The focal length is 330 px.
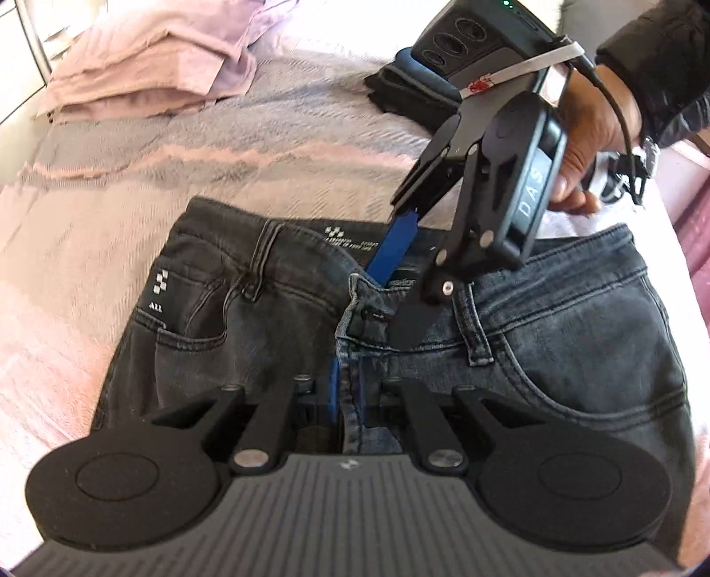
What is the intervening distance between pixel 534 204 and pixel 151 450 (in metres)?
0.144

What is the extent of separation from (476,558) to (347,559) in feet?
0.063

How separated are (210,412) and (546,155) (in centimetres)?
14.8

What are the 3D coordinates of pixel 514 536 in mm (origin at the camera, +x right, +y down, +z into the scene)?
(26, 39, 38)

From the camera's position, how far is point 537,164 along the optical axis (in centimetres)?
11.0

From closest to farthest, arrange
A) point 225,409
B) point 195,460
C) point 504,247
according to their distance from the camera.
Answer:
point 195,460
point 225,409
point 504,247

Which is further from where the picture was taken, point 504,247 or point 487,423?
point 504,247

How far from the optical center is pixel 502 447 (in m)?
0.061

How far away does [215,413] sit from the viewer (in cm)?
7.8

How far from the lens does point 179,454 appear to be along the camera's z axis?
58mm

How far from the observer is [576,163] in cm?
13.6

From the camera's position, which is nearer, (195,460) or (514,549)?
(514,549)

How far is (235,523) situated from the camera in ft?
0.141

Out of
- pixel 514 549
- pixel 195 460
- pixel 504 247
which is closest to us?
pixel 514 549

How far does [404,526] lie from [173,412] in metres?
0.066

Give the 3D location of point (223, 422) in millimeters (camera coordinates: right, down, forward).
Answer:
(-33, 33, 77)

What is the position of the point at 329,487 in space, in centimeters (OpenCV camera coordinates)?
(-0.4, 3.6, 5.4)

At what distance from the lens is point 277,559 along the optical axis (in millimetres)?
37

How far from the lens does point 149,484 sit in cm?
4.7

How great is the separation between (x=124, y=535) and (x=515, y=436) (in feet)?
0.263

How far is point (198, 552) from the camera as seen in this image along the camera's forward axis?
0.116 feet

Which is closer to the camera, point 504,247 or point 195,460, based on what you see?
point 195,460

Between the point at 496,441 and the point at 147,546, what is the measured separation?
2.80 inches
